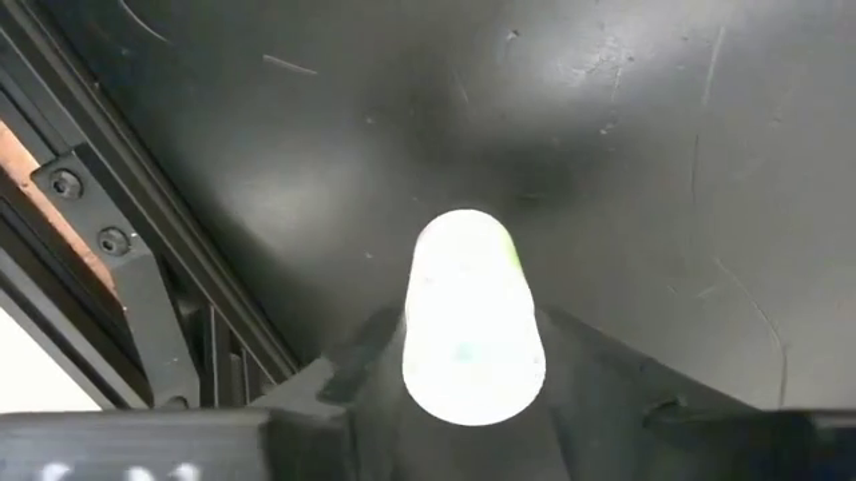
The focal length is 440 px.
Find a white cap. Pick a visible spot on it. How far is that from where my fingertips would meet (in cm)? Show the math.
Where the fingertips would meet: at (471, 320), depth ~ 11.0 cm
White cap: at (463, 361), depth ~ 9.0 cm
Ahead = object depth - fingertip depth = 9.0 - 11.0 = -2.0 cm
Right of the fingertips ~ -0.3 cm
Down from the fingertips ~ 0.5 cm
Total distance = sqrt(ahead**2 + right**2 + down**2) = sqrt((-2.0)**2 + (-0.3)**2 + 0.5**2) = 2.1 cm
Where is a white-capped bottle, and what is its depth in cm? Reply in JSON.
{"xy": [463, 321], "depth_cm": 9.0}
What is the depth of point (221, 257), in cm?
15.3
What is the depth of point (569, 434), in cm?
8.4
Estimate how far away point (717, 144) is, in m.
0.131
